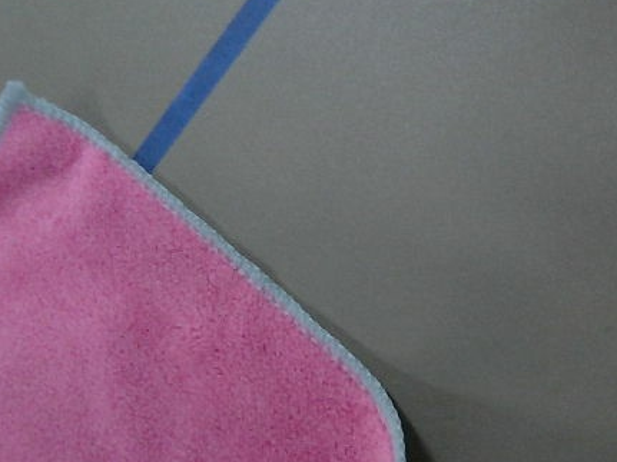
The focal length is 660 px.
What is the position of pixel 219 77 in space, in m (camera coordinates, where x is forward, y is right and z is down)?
(0.250, -0.033, -0.057)

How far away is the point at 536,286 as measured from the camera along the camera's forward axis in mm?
198

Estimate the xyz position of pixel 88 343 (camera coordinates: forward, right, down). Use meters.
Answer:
(0.256, -0.084, 0.043)

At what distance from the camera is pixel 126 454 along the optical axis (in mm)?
244

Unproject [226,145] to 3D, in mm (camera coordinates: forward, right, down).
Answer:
(248, -30, -32)

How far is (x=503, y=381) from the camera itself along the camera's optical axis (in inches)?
7.88

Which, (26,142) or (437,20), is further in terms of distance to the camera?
(26,142)

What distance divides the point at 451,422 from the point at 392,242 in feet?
0.20

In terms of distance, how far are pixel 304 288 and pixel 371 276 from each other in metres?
0.03

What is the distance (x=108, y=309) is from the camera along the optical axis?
25.5cm

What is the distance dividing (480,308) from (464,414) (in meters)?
0.03

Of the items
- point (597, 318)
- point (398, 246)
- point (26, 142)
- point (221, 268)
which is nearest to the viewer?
point (597, 318)

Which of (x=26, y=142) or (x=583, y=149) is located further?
(x=26, y=142)

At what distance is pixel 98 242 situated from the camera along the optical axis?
0.26 meters

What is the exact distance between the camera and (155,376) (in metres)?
0.24

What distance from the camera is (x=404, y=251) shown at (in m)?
0.22

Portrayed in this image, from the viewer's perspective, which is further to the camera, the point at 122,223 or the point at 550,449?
the point at 122,223

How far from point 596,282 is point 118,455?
17.8 cm

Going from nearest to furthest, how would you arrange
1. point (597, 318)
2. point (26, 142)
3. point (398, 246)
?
point (597, 318)
point (398, 246)
point (26, 142)

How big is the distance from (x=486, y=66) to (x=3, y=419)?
22.9 centimetres

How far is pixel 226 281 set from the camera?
23.9cm

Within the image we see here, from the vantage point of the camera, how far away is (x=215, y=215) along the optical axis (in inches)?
9.77

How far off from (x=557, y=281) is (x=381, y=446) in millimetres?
76
